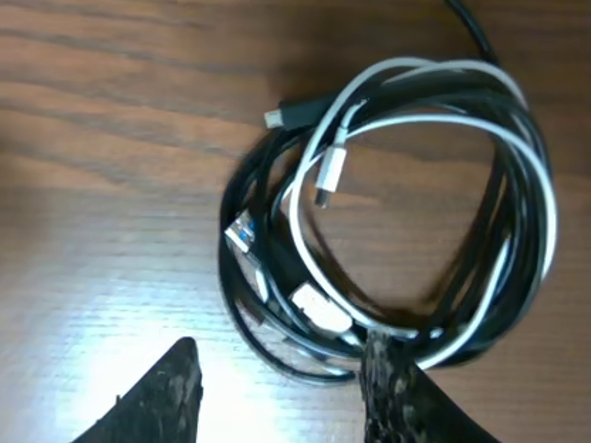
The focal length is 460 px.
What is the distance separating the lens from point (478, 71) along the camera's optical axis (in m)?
0.18

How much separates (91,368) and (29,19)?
0.15 meters

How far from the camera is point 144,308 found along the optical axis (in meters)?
0.20

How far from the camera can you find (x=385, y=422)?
0.08 m

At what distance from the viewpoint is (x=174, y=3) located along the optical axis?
0.18 meters

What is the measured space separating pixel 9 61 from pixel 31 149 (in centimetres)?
3.6

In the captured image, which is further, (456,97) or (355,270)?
(355,270)

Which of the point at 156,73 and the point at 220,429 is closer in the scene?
the point at 156,73

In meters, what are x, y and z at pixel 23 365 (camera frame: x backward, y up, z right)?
(-0.195, -0.063, -0.119)

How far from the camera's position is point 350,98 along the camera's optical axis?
0.18 m

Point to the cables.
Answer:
(280, 298)

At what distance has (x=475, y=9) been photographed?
192mm

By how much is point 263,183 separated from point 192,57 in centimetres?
5.9

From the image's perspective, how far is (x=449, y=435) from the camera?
63 millimetres

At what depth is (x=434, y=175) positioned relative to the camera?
0.20 metres

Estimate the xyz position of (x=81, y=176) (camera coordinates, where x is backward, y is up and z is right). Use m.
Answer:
(-0.187, 0.019, -0.089)

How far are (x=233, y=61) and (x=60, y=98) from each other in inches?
2.85
